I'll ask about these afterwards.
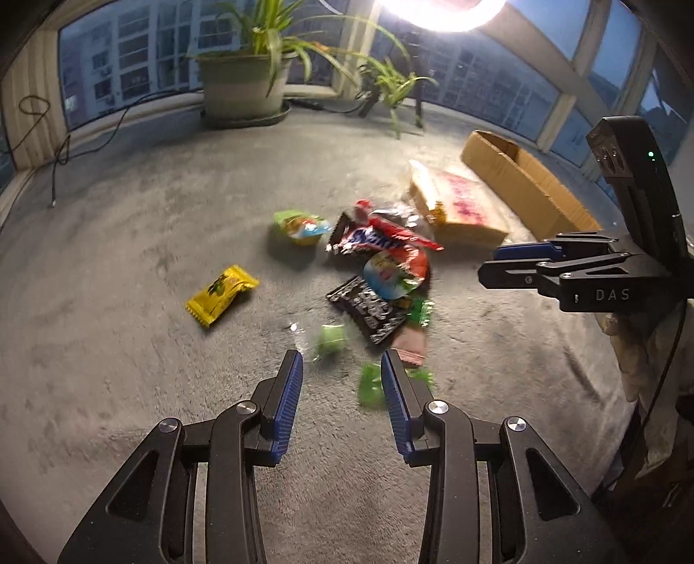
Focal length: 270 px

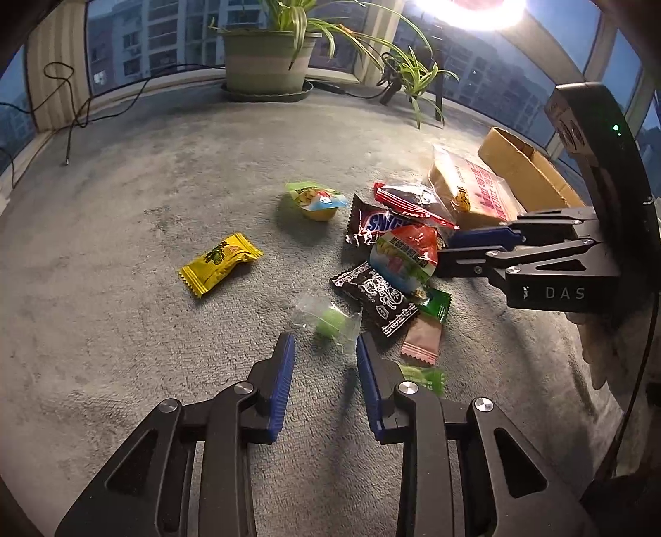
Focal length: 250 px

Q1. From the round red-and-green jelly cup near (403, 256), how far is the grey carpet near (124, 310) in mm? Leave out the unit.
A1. 171

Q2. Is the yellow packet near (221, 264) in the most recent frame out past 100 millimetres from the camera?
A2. Yes

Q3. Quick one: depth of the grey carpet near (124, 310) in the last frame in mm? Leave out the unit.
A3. 116

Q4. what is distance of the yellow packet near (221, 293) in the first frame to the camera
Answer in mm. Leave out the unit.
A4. 160

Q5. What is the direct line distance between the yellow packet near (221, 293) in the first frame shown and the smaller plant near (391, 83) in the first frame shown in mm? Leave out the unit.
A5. 415

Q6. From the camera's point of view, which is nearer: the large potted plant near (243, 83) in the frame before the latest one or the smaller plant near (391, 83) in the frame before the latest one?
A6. large potted plant

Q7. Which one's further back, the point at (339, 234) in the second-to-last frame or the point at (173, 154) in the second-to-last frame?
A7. point at (173, 154) in the second-to-last frame

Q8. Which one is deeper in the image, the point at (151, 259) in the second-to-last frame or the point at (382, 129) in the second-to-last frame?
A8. point at (382, 129) in the second-to-last frame

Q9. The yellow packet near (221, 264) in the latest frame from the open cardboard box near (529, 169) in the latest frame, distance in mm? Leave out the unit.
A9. 391

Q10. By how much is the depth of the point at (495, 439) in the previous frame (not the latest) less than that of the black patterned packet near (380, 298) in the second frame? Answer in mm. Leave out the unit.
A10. 86

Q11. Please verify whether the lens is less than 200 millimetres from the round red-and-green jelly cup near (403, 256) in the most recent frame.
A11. Yes

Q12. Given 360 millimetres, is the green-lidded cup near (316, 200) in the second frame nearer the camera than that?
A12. Yes

